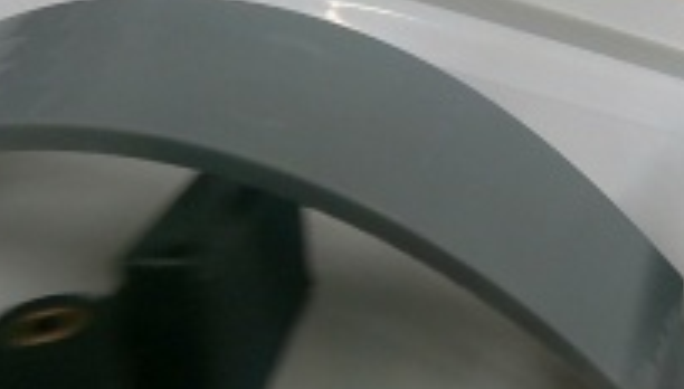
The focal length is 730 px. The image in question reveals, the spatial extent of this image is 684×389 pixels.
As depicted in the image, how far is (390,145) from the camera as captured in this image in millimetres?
68

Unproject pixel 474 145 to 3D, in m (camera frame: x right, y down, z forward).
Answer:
(0.014, -0.005, 0.077)

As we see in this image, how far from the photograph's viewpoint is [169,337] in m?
0.069

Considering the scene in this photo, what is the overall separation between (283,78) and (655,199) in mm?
78

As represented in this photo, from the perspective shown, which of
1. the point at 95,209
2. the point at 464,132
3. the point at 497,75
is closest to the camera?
the point at 464,132

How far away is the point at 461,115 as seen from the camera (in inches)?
2.97

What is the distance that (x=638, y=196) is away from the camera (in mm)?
126

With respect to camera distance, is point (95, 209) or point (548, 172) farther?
point (95, 209)

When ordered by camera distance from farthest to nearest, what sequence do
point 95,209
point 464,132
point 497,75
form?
point 497,75
point 95,209
point 464,132

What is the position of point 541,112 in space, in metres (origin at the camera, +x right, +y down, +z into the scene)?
(0.038, -0.016, 0.135)

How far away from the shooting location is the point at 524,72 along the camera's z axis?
140 millimetres

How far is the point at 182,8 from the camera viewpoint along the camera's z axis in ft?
0.275

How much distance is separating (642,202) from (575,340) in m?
0.058

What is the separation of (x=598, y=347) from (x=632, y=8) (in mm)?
87

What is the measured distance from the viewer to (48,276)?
0.110m

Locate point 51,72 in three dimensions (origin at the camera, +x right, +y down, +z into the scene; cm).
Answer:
(-3.0, -1.3, 8.2)

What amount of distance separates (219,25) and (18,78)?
0.022 meters

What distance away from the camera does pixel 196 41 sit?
0.081 m

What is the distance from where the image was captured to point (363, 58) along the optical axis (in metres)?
0.075

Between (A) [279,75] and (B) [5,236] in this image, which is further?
(B) [5,236]

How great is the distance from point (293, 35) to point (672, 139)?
89mm

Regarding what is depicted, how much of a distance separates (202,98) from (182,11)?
14mm
